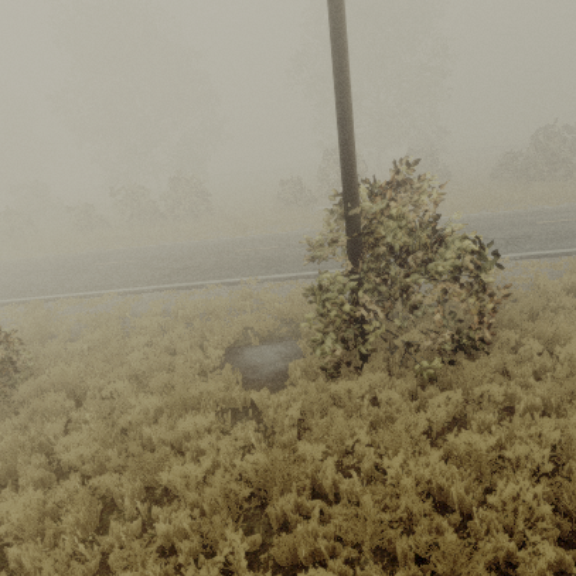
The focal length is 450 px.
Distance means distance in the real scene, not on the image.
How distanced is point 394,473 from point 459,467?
106cm

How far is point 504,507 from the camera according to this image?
4695mm

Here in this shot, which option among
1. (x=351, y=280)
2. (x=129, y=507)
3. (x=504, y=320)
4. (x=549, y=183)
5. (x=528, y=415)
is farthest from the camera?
(x=549, y=183)

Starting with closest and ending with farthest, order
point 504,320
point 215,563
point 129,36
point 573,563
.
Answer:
point 573,563 < point 215,563 < point 504,320 < point 129,36

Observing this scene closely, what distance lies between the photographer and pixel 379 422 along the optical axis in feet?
23.0

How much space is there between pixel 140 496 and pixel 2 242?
92.9 ft

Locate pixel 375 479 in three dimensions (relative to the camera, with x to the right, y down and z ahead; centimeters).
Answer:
(120, 260, 593)

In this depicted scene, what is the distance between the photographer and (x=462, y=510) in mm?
5185

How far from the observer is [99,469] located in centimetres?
681

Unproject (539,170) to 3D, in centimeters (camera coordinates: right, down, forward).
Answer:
(1499, -690, 2646)

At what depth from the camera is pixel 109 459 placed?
6886 mm

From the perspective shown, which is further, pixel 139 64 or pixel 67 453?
pixel 139 64

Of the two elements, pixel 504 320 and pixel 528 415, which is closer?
pixel 528 415

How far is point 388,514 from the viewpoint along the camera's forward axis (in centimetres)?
466

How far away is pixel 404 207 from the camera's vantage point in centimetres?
716

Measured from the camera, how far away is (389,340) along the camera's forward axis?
373 inches

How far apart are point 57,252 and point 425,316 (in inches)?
800

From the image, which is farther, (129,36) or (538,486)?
(129,36)

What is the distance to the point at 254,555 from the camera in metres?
5.05

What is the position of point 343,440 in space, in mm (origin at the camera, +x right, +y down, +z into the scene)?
(836, 2300, 6597)

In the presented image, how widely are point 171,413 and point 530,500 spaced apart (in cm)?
534
